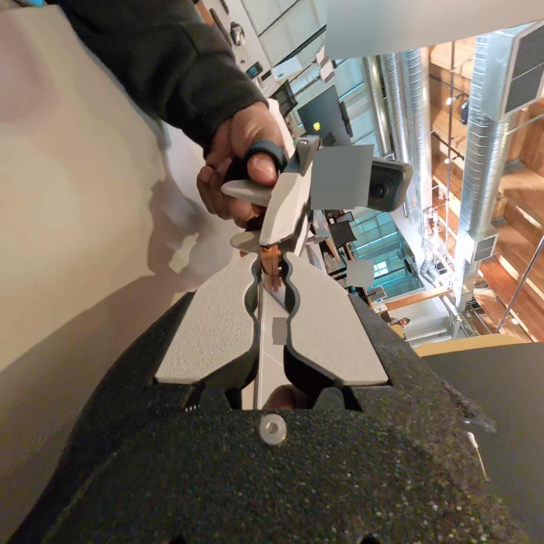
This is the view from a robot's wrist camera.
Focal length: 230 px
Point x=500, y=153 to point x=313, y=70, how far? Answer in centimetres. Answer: It's about 388 centimetres.
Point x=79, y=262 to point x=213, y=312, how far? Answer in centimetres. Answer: It's about 10 centimetres.
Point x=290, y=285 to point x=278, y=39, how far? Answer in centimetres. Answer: It's about 675 centimetres.
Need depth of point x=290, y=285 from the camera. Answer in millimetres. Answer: Its depth is about 100 millimetres.
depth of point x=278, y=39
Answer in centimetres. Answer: Point x=278, y=39 sits about 477 centimetres away.
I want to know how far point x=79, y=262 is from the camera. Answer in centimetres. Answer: Estimated at 13 centimetres.
